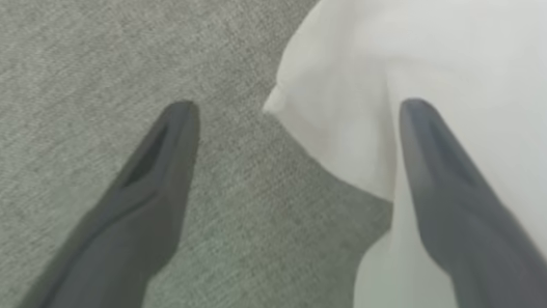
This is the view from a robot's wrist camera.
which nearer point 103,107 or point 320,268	Point 320,268.
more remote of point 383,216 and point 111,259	Point 383,216.
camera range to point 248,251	14.0 centimetres.
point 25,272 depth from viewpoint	15.3 centimetres.
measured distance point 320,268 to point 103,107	7.9 centimetres.
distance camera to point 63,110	16.0 centimetres.
